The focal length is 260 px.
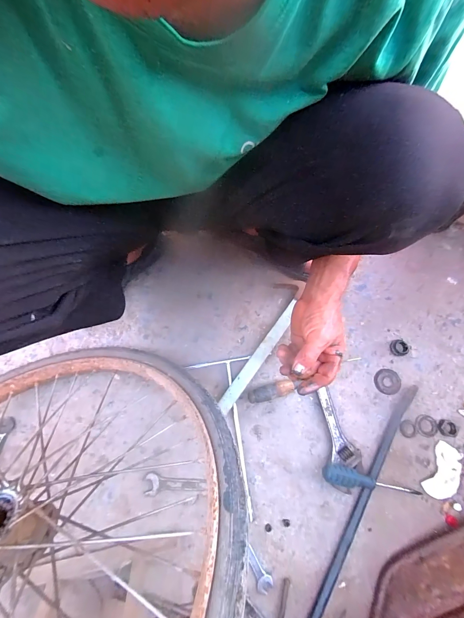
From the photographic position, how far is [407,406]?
1.714 feet

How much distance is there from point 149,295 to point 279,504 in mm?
496

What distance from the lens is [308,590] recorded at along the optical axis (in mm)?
437

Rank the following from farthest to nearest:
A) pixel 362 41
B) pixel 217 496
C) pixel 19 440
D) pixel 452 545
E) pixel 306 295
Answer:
pixel 19 440
pixel 452 545
pixel 306 295
pixel 217 496
pixel 362 41

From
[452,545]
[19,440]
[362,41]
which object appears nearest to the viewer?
[362,41]

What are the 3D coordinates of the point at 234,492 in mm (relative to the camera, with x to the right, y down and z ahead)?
(3, 222, 311)

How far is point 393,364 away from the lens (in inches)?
21.38

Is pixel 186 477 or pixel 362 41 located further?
pixel 186 477

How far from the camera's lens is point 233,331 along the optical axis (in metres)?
0.56

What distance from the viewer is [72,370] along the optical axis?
510 mm

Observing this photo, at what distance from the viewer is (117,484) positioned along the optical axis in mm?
483

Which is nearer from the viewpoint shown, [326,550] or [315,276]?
[315,276]

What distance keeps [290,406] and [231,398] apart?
12.5cm

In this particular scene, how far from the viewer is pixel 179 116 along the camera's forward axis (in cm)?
20.2

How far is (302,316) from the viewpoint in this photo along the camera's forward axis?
0.38m

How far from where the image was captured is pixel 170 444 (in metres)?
0.51

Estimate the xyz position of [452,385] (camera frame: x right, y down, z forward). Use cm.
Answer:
(45.6, 15.9, 53.2)

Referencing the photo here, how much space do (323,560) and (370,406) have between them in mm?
282

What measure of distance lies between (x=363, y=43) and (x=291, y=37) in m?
0.05

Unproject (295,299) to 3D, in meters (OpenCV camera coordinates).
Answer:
(0.135, -0.019, 0.551)

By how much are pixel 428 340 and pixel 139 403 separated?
62.8 cm

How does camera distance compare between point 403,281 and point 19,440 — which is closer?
point 19,440

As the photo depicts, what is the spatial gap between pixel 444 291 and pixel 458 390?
8.47 inches
